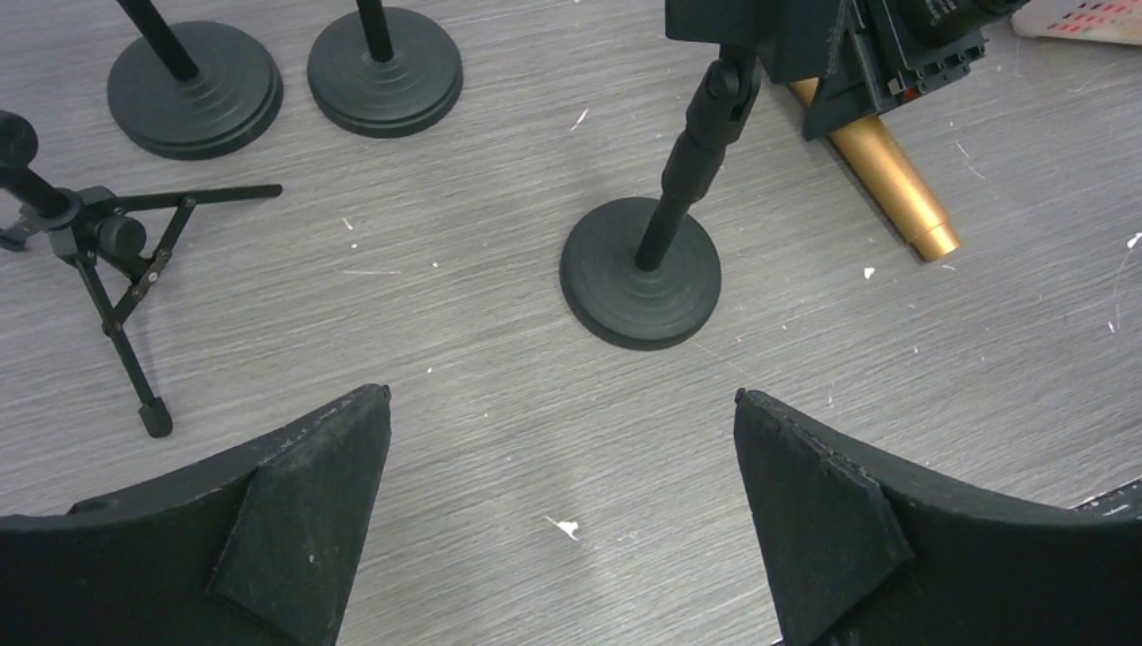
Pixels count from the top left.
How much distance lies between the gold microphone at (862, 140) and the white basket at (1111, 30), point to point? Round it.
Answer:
28 cm.
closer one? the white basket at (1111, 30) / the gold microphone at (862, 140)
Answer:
The gold microphone.
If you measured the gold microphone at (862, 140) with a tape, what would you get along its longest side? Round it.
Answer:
12 cm.
